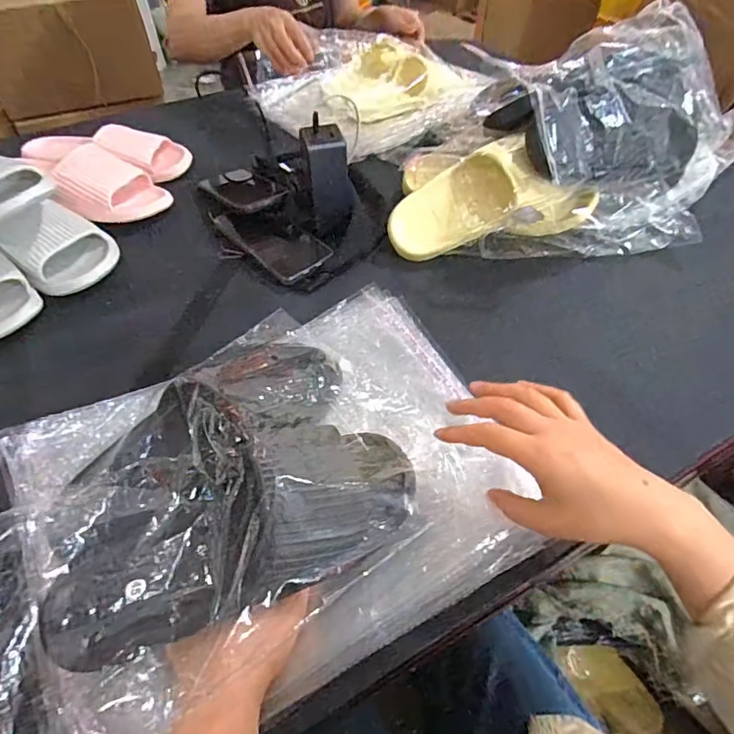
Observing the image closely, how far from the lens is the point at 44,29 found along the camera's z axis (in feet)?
6.491

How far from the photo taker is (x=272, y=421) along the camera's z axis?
400mm

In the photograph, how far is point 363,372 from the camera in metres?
0.511

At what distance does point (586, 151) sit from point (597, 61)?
9.4 cm

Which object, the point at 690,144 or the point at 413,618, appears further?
the point at 690,144

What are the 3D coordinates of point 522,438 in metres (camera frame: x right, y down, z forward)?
(0.106, 0.049, 0.348)

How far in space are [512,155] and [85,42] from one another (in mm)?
2157

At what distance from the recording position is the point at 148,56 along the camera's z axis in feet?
6.988

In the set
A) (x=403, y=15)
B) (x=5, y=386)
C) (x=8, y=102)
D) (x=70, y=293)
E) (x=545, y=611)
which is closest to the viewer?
(x=5, y=386)

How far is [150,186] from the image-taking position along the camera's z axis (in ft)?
2.435

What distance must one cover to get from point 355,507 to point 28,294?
19.66 inches

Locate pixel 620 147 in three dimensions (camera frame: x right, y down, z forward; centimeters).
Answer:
(29.3, -25.4, 59.1)

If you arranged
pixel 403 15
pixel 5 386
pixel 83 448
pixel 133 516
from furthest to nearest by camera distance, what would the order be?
pixel 403 15 → pixel 5 386 → pixel 83 448 → pixel 133 516

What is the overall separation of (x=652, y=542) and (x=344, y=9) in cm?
139.7

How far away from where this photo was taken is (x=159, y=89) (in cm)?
219.5

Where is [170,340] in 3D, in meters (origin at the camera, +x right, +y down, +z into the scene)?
(-0.231, -0.031, 0.599)

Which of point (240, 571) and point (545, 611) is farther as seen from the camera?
point (545, 611)

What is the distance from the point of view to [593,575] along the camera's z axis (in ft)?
2.662

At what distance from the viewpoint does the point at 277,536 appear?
33.3 cm

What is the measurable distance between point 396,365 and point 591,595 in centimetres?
56.0

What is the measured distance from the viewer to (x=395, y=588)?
15.27 inches

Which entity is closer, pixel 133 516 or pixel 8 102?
pixel 133 516

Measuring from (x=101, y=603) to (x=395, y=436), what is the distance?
0.822 ft
